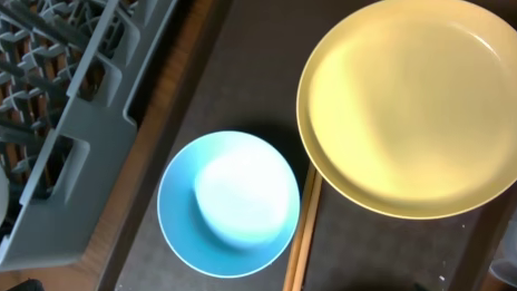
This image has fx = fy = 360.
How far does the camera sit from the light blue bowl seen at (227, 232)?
33.7cm
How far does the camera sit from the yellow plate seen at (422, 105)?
30.6cm
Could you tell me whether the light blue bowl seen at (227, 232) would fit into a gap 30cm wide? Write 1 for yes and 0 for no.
1
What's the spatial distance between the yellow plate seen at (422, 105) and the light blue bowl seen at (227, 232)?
20.2cm
